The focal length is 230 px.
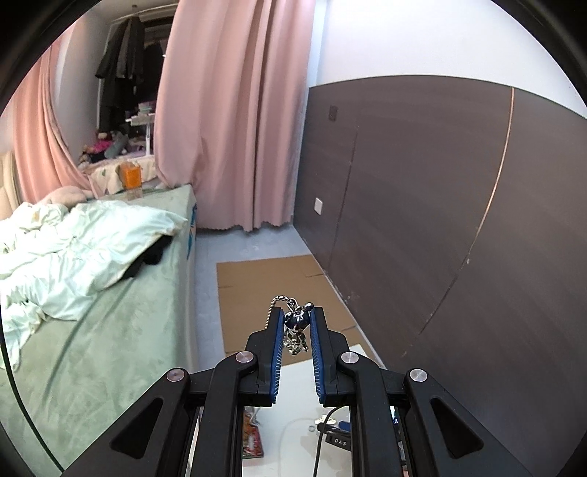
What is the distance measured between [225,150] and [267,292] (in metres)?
0.98

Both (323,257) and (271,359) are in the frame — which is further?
(323,257)

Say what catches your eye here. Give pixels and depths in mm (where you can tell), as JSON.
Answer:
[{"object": "dark wall panel", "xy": [440, 220], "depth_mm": 636}, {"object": "dark blue pendant", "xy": [295, 320]}, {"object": "white table", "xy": [293, 411], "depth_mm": 383}]

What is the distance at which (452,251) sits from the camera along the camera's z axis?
59.8cm

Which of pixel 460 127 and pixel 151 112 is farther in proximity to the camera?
pixel 151 112

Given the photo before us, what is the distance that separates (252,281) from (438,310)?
3.392ft

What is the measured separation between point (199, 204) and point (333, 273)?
1079 millimetres

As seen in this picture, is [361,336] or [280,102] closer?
[361,336]

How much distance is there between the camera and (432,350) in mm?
674

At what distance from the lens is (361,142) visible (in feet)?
3.19

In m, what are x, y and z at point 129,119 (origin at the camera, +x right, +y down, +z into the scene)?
(-1.222, -1.003, 1.099)

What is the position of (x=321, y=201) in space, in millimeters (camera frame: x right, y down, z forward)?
(173, -351, 1433)

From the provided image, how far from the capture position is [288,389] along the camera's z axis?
42.5cm

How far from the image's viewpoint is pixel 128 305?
53.4cm

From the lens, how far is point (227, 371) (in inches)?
2.60

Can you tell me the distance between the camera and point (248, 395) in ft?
0.20

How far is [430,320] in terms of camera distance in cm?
69.4

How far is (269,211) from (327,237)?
594mm
